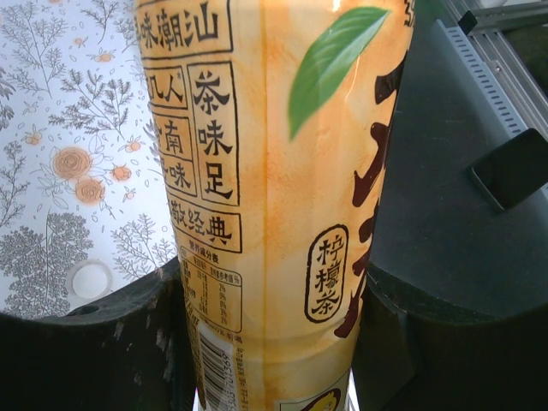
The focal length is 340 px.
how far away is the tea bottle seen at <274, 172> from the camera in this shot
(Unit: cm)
approximately 5.9 centimeters
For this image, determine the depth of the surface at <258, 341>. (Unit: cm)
approximately 7.5 centimeters
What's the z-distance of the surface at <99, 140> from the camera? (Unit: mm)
approximately 395 millimeters
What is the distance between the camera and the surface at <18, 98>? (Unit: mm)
approximately 394 millimeters
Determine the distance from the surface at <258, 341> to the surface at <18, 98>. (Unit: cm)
approximately 46.4 centimeters
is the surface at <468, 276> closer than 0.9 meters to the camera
yes
